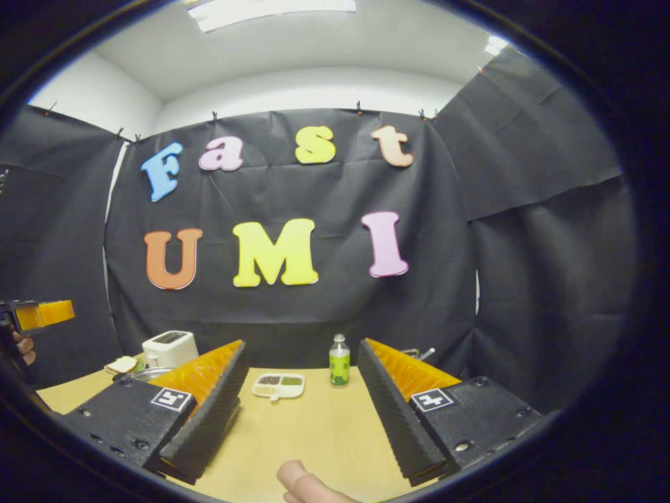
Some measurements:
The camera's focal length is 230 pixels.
I'd like to know the distance between the small white divided dish at (278, 385) and the spot at (165, 134). (Unit: cm)
Around 157.7 centimetres, point to point.
At what distance from the camera does the spot at (172, 379) appear, in cm?
I'd estimate 7.0 centimetres.
As seen in the photo, which lies farther from the camera: the spot at (331, 378) or the spot at (324, 404)?
It would be the spot at (331, 378).
Find a green bottle and give the pixel.
(339, 363)
